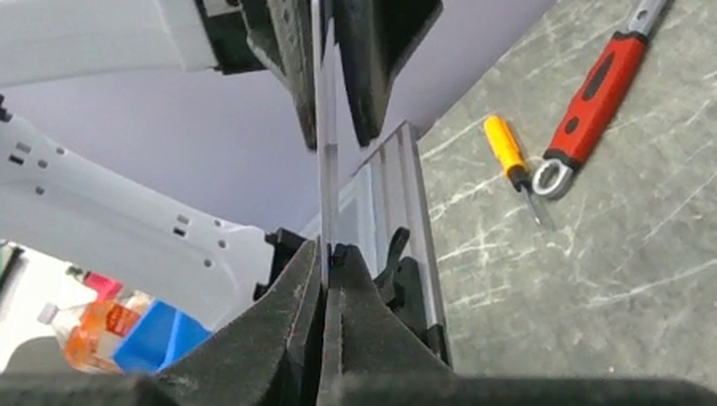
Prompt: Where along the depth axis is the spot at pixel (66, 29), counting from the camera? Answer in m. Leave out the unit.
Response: 0.312

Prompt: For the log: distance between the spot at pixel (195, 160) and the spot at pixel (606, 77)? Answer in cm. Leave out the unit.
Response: 46.6

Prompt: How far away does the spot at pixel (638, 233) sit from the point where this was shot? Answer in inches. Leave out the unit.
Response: 16.6

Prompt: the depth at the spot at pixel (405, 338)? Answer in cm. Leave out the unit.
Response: 9.2

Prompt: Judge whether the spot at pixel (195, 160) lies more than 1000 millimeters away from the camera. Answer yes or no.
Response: No.

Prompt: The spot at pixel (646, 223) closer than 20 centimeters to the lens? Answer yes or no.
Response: No.

